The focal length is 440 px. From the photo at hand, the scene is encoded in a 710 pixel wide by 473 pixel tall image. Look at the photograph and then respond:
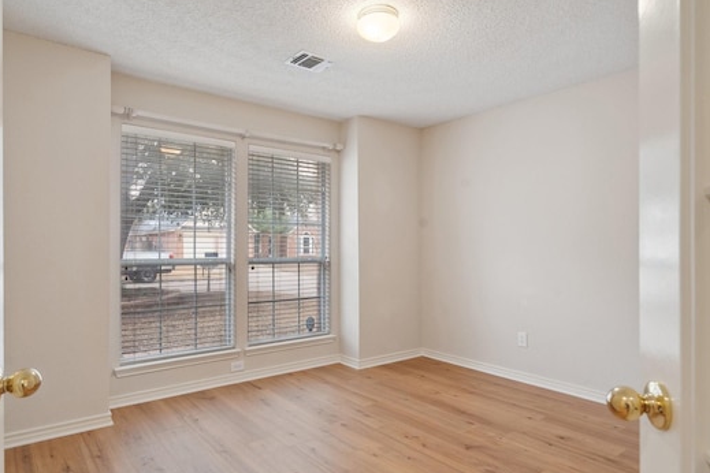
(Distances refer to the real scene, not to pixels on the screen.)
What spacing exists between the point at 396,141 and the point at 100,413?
3.48 meters

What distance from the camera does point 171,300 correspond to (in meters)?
3.46

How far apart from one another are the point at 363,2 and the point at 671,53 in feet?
6.28

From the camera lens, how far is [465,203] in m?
4.29

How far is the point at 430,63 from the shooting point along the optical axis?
3046mm

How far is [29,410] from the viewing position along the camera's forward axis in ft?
8.48

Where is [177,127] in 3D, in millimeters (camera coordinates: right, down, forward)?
(-1419, -866, 3475)

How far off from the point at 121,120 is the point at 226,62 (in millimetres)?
931

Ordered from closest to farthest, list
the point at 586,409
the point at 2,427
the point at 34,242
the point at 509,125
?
the point at 2,427 → the point at 34,242 → the point at 586,409 → the point at 509,125

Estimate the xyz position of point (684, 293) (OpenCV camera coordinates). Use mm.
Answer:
(477, 83, 632)

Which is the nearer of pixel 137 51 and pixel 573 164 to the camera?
pixel 137 51

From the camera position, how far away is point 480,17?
2.43 meters

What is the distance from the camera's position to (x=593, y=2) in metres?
2.28

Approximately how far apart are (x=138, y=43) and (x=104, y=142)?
2.26 feet

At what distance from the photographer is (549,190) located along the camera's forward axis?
11.9 feet

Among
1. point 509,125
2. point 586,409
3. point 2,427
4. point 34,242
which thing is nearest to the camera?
point 2,427

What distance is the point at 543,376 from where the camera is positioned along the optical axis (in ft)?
12.0

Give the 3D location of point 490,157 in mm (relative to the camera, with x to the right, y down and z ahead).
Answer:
(1258, -729, 4067)

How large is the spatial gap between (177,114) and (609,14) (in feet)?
9.87

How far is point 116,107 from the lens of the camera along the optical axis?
10.3ft

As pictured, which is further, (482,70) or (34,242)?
(482,70)

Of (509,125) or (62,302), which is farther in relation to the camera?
(509,125)

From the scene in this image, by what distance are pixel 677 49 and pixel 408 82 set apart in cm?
293
